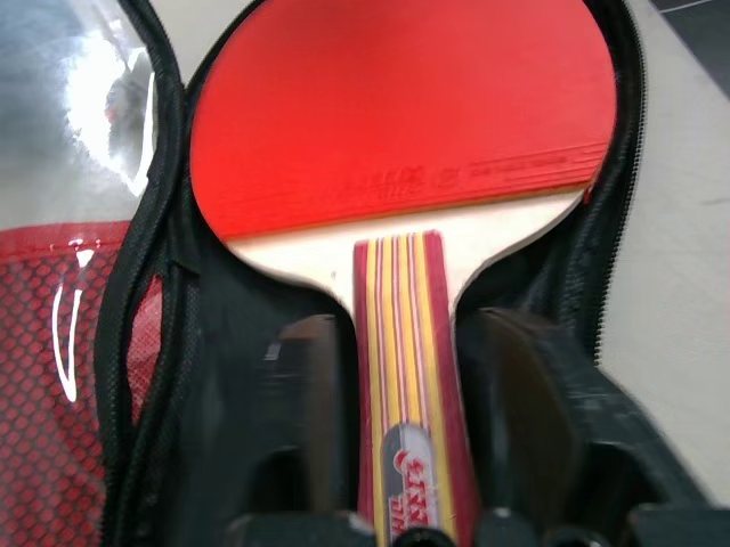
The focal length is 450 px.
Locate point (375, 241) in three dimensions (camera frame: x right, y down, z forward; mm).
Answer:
(3, -10, 120)

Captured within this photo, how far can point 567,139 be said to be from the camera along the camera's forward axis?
12.3 centimetres

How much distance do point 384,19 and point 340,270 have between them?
9.1cm

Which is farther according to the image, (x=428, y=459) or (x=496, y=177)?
(x=496, y=177)

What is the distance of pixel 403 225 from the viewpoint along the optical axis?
12.3 centimetres

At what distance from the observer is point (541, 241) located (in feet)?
0.383

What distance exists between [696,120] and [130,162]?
0.195 meters

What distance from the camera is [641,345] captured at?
115 millimetres

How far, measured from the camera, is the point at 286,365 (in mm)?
74

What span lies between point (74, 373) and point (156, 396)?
29mm

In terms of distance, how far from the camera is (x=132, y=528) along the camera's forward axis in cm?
11.0

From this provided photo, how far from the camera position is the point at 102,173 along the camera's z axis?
0.553 feet

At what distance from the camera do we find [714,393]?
0.351 feet

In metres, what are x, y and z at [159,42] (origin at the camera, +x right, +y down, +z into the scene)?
(-0.085, -0.097, 0.183)

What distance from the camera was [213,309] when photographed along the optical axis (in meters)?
0.124

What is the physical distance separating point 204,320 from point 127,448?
0.128 feet

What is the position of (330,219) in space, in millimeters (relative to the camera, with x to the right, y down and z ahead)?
(-10, -16, 129)

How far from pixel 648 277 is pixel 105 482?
0.154 m

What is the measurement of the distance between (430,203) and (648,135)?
7.6 cm

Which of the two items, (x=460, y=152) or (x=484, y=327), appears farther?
(x=460, y=152)
